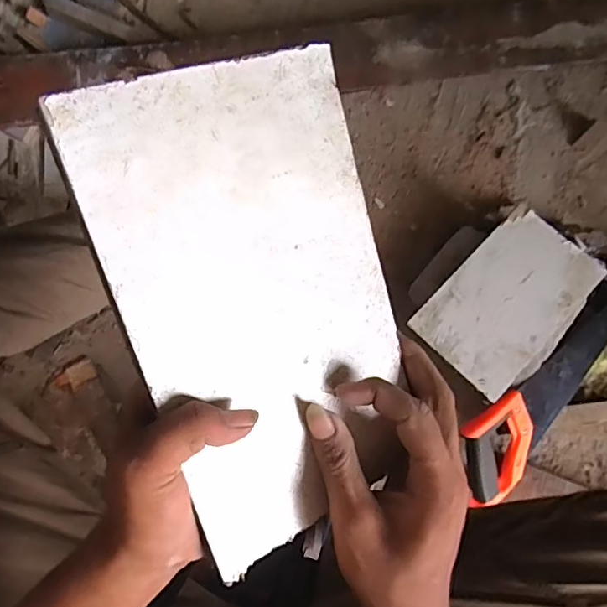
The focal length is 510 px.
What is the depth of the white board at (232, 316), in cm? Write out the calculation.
Opposite edges: (90, 88), (240, 582)
Real span ≈ 26.8 cm
Apparent span = √((240 - 90)² + (582 - 88)²) = 516 px
Distance from the camera = focal length × real span / apparent span = 510 × 26.8 / 516 = 26.5 cm
